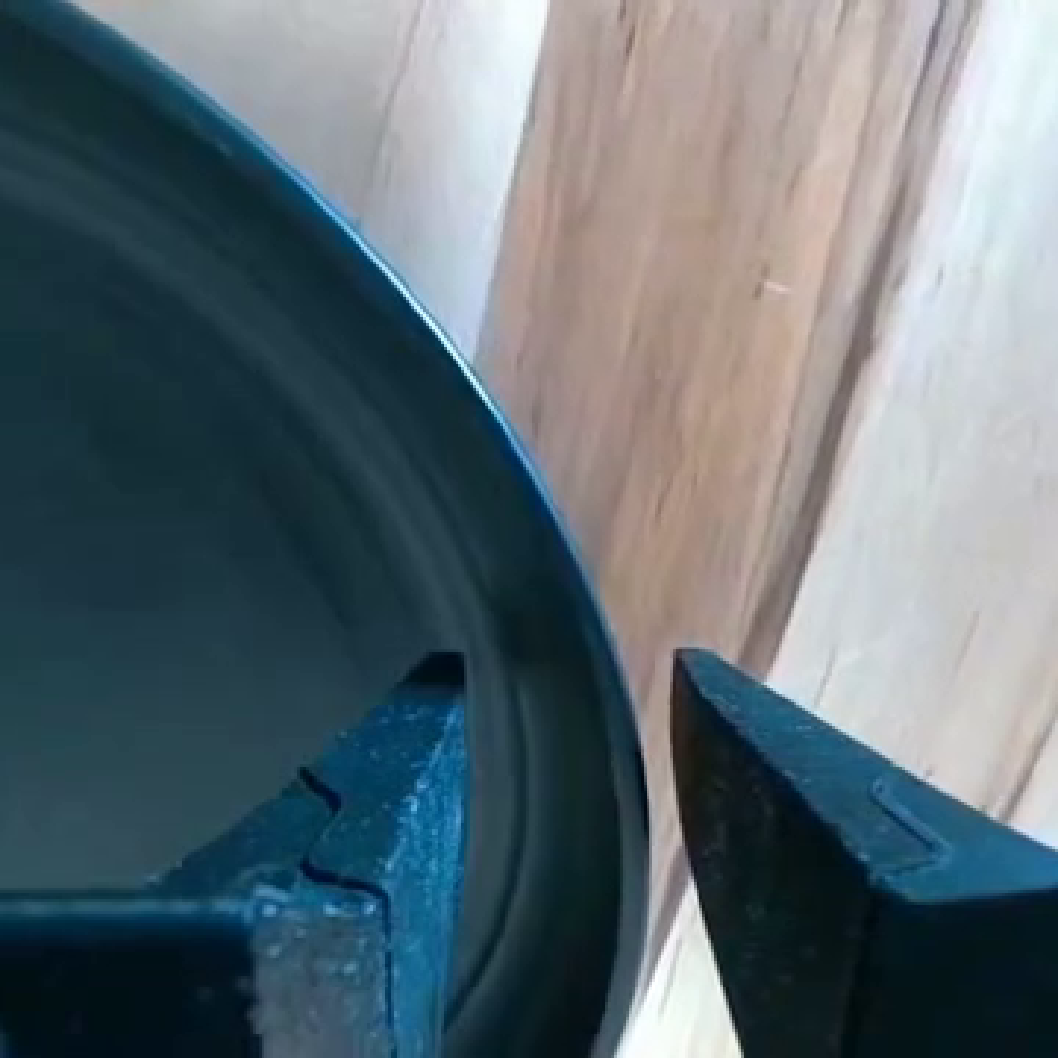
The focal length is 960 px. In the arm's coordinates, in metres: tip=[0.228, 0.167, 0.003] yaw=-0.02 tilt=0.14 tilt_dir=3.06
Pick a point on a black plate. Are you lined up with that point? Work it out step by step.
Black plate: pixel (30, 486)
Where the gripper would land: (578, 665)
Offset right in the picture ≈ -0.071 m
Offset up in the picture ≈ 0.018 m
Picture right, in the arm's axes = (cos(yaw), sin(yaw)) = (cos(-0.02), sin(-0.02)) = (1.000, -0.020)
Picture up, in the arm's axes = (-sin(yaw), cos(yaw)) = (0.020, 1.000)
Move = offset right × picture right + offset up × picture up = -0.071 × (1.000, -0.020) + 0.018 × (0.020, 1.000) = (-0.071, 0.019) m
Goal = tip + move = (0.228, 0.167) + (-0.071, 0.019) = (0.157, 0.186) m
Length of the move = √((-0.071)² + 0.019²) = 0.073 m
Lined up (within 0.02 m)? 0.073 ≥ 0.02, so no
